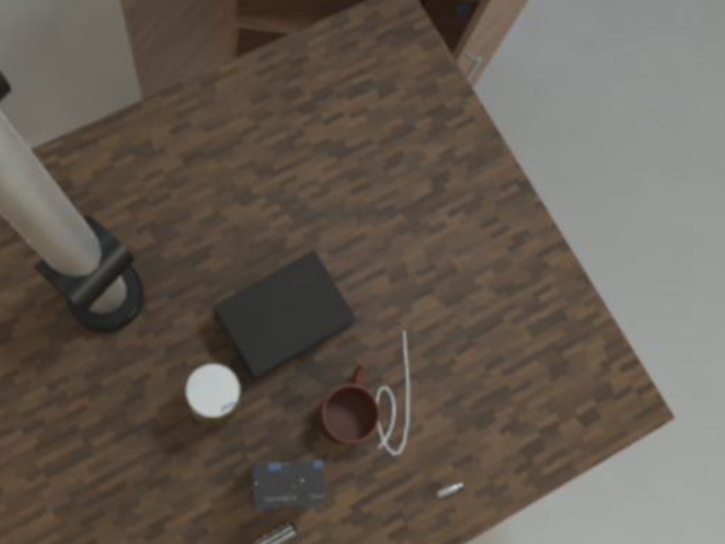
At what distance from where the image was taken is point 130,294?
121.9 cm

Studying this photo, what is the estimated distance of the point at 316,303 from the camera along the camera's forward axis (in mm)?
1219

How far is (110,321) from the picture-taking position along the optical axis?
3.948 ft

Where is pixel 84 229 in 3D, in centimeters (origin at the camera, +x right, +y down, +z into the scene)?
(-34.4, -5.3, 97.5)

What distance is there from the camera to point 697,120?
2448mm

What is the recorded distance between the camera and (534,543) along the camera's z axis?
6.767ft

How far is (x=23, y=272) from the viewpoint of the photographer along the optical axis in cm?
123.4

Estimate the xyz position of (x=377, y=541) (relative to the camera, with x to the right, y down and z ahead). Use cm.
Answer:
(2.2, 41.1, 122.2)

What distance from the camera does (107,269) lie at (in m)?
1.03

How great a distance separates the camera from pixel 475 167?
4.609ft

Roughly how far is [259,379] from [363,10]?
67.9 cm

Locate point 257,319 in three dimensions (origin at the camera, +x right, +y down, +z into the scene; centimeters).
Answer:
(-15.8, 7.1, 119.8)

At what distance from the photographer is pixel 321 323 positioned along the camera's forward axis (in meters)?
1.21
